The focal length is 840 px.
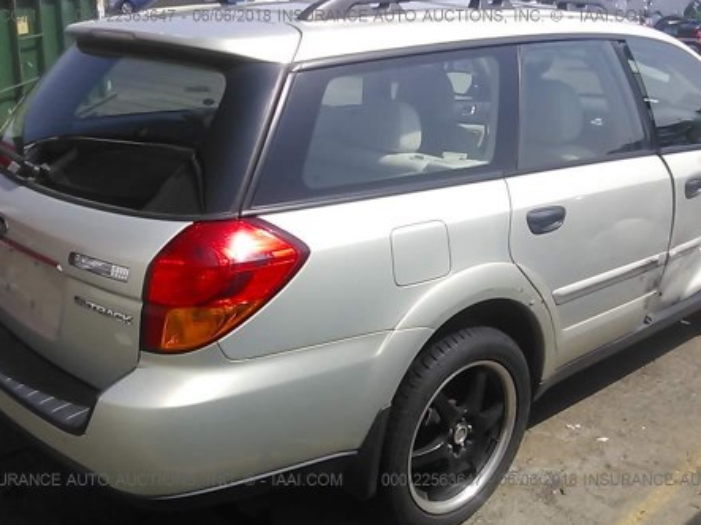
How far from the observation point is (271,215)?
236 centimetres

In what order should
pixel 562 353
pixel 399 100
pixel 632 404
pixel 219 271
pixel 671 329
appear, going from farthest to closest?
pixel 671 329 → pixel 632 404 → pixel 562 353 → pixel 399 100 → pixel 219 271

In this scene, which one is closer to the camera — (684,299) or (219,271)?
(219,271)

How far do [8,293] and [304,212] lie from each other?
1117 millimetres

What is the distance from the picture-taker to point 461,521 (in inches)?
119

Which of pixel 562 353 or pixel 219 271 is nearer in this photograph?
pixel 219 271

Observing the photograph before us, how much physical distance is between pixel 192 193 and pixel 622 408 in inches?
97.2

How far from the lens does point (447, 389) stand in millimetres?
2963

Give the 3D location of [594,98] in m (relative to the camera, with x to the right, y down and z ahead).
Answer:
(1.01, -0.67, 3.46)

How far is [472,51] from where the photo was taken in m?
2.99

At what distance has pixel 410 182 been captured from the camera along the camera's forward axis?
2687 millimetres

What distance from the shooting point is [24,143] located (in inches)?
118

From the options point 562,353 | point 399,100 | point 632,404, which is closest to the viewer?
point 399,100

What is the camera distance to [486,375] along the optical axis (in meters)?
3.02

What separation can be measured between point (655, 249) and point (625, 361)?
97 cm

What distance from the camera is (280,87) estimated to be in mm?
2455

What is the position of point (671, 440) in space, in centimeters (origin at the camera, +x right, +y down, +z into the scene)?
(142, 78, 364)

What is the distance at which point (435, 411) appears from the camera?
114 inches

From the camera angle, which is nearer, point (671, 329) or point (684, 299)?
point (684, 299)

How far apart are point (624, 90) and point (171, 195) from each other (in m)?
2.13

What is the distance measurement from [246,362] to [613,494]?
1.74 metres

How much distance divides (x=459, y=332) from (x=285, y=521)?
97 cm

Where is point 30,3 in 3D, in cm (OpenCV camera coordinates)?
(-309, -250, 830)
